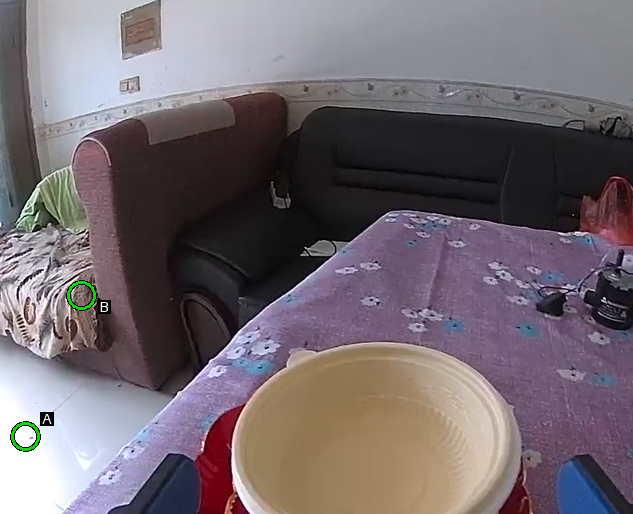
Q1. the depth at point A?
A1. 1.33 m

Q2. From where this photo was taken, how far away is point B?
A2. 1.41 m

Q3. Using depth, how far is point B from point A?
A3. 0.59 m

